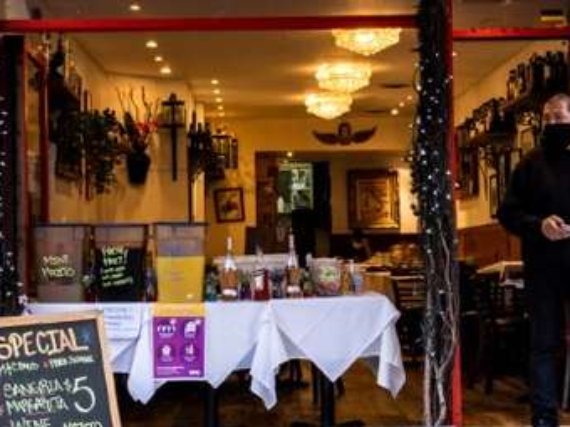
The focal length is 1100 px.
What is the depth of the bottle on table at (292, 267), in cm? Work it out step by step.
Opposite edges: (291, 230), (291, 297)
True size ≈ 37.4 cm
Apparent size = 297 - 230 = 67 px
Depth = focal length · true size / apparent size = 1100 · 37.4 / 67 = 614.0 cm
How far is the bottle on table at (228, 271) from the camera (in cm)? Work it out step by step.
Opposite edges: (228, 236), (230, 300)
True size ≈ 35.2 cm
Apparent size = √((230 - 228)² + (300 - 236)²) = 64 px
Depth = focal length · true size / apparent size = 1100 · 35.2 / 64 = 605.0 cm
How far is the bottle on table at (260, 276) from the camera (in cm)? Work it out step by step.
Opposite edges: (258, 245), (260, 300)
True size ≈ 30.4 cm
Apparent size = √((260 - 258)² + (300 - 245)²) = 55 px
Depth = focal length · true size / apparent size = 1100 · 30.4 / 55 = 608.0 cm
